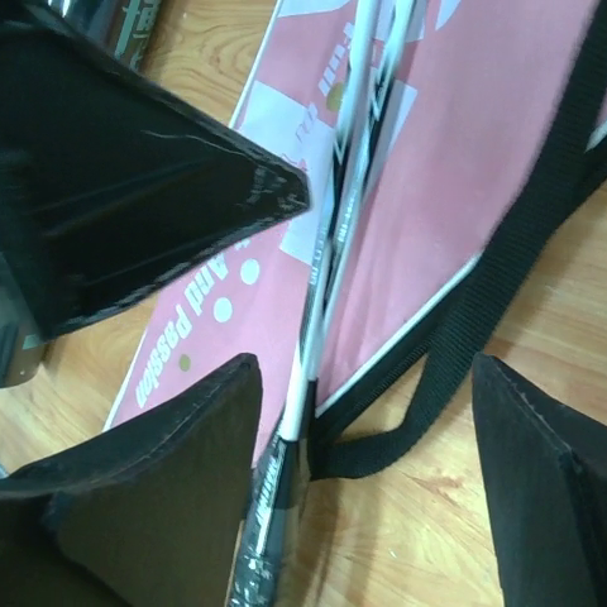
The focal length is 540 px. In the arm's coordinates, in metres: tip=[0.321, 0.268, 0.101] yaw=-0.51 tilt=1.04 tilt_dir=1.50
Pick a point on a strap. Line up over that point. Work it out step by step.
Strap: pixel (355, 458)
Going straight down, the gripper lands at: (481, 346)
Offset right in the picture ≈ -0.059 m
Offset up in the picture ≈ -0.052 m
Picture right, in the arm's axes = (cos(yaw), sin(yaw)) = (cos(-0.51), sin(-0.51)) = (0.873, -0.488)
Picture up, in the arm's axes = (-sin(yaw), cos(yaw)) = (0.488, 0.873)
Move = offset right * picture right + offset up * picture up = -0.059 * (0.873, -0.488) + (-0.052) * (0.488, 0.873) = (-0.077, -0.017) m
Target = tip + move = (0.321, 0.268) + (-0.077, -0.017) = (0.244, 0.251) m
Length of the move = sqrt((-0.077)^2 + (-0.017)^2) = 0.079 m
Lined up to begin with (within 0.02 m)? 0.079 >= 0.02, so no
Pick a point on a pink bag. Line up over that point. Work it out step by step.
Pink bag: pixel (490, 60)
Going straight down, the gripper lands at: (481, 346)
Offset right in the picture ≈ 0.019 m
Offset up in the picture ≈ 0.101 m
Picture right, in the arm's axes = (cos(yaw), sin(yaw)) = (cos(-0.51), sin(-0.51)) = (0.873, -0.488)
Picture up, in the arm's axes = (-sin(yaw), cos(yaw)) = (0.488, 0.873)
Move = offset right * picture right + offset up * picture up = 0.019 * (0.873, -0.488) + 0.101 * (0.488, 0.873) = (0.066, 0.079) m
Target = tip + move = (0.321, 0.268) + (0.066, 0.079) = (0.387, 0.347) m
Length of the move = sqrt(0.066^2 + 0.079^2) = 0.103 m
Lined up to begin with (within 0.02 m)? 0.103 >= 0.02, so no
